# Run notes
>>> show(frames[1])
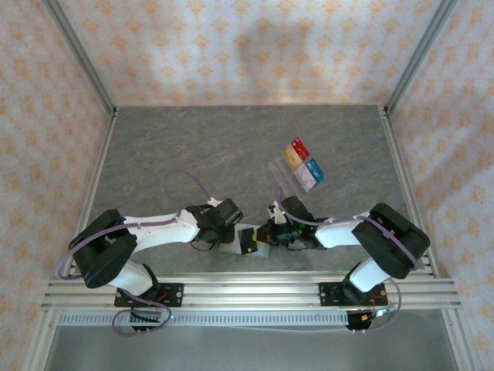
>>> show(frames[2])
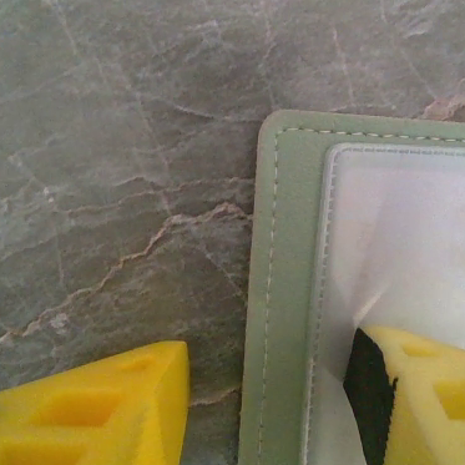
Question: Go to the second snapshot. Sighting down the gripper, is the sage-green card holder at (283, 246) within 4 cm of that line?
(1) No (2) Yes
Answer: 2

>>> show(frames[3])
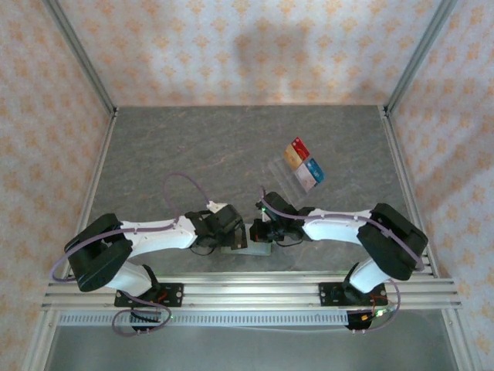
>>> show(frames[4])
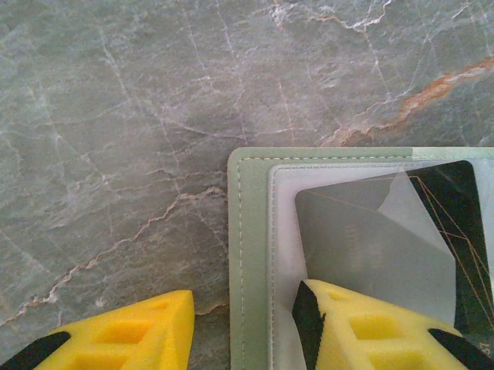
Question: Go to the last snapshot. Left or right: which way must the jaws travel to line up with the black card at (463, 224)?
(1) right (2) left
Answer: 1

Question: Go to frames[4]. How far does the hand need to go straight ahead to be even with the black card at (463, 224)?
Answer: 1.2 cm

